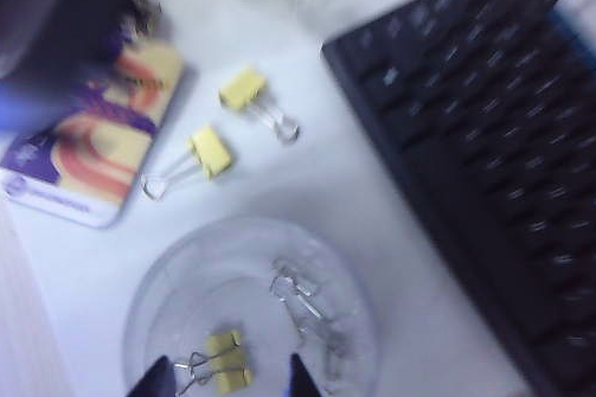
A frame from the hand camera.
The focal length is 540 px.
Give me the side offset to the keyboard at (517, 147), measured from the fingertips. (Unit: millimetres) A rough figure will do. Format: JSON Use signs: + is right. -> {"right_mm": 131}
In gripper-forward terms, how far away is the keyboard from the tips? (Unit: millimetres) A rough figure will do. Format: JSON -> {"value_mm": 192}
